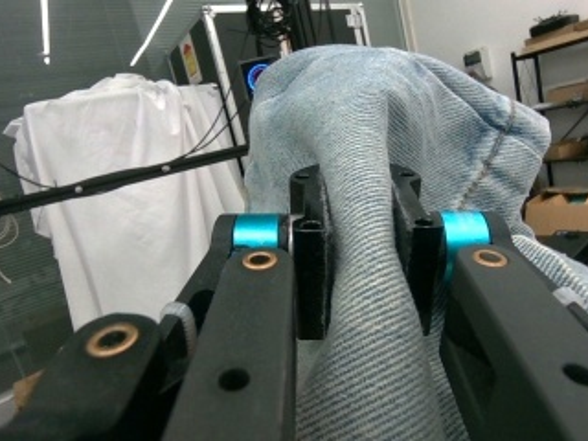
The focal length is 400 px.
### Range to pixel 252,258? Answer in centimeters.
7.9 cm.

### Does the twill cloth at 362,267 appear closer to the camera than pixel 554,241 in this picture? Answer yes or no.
Yes.

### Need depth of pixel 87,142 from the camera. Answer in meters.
1.788 m.

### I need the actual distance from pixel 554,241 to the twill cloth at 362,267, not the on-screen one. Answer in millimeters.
1860 mm.

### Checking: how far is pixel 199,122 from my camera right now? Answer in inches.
80.7 in.

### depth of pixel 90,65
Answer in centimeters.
236.5 cm.

